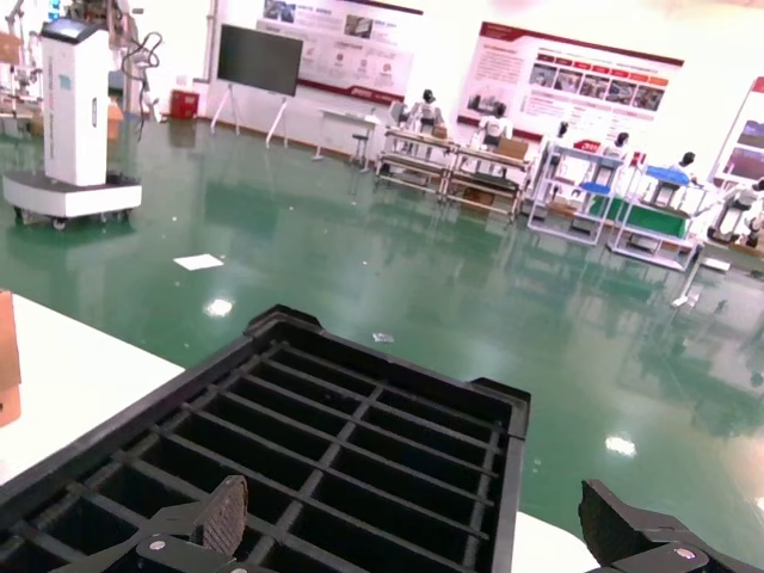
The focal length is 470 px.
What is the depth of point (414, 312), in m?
2.839
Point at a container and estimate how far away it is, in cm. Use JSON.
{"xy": [359, 431], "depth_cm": 47.3}
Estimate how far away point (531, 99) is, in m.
6.052
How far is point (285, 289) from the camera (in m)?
2.757
